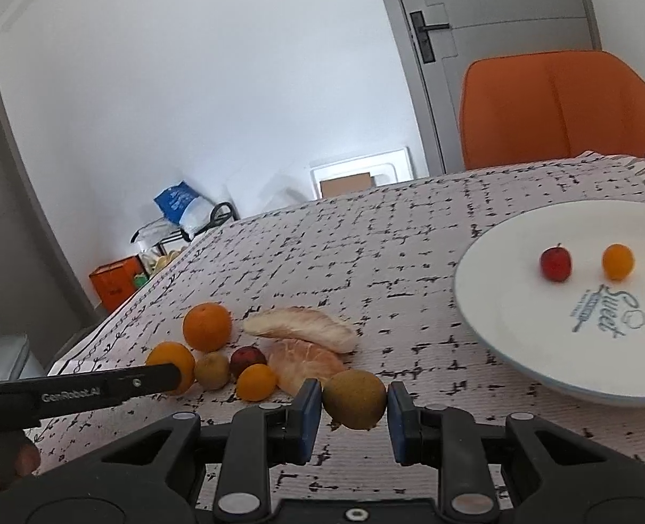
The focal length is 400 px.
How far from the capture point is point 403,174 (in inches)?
67.99

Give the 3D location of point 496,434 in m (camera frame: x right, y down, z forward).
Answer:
(0.040, 0.040, 0.080)

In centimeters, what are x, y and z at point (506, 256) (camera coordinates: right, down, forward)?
(12.9, -0.6, 25.8)

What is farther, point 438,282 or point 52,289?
point 52,289

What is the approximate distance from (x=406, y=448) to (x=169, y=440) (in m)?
0.056

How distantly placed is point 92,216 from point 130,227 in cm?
34.3

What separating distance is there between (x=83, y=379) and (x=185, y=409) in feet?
0.347

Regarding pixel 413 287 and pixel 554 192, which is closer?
pixel 413 287

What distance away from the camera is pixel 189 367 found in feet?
0.887

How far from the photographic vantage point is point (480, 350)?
0.718 feet

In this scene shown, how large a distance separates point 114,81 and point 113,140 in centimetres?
36.1

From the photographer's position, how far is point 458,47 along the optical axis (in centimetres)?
140.8

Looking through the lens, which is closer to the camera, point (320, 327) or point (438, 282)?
point (320, 327)

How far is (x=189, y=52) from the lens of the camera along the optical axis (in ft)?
5.622

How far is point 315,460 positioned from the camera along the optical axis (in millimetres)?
188

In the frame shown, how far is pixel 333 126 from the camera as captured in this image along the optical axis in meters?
1.735

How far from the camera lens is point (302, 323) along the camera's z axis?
0.878 feet

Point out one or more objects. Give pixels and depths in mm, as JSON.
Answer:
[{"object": "brown kiwi", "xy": [354, 398], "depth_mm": 120}, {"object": "small orange fruit", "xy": [618, 261], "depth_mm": 212}, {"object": "orange chair", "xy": [564, 103], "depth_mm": 656}, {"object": "small red fruit", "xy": [555, 262], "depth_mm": 236}, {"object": "white plate", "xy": [516, 316], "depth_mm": 223}]
